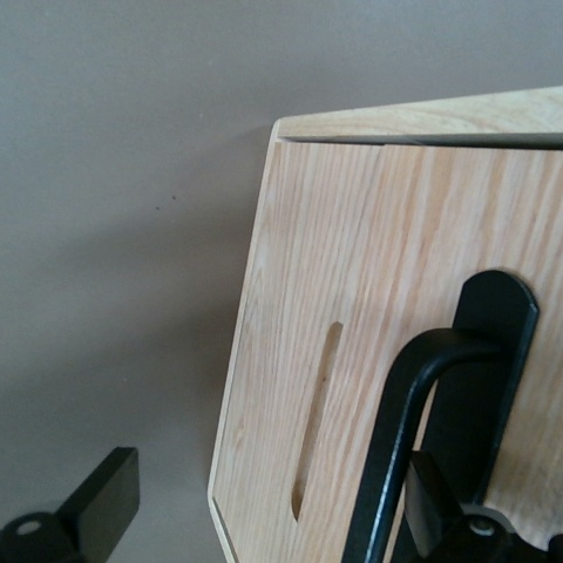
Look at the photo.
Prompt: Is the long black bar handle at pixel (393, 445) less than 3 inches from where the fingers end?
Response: Yes.

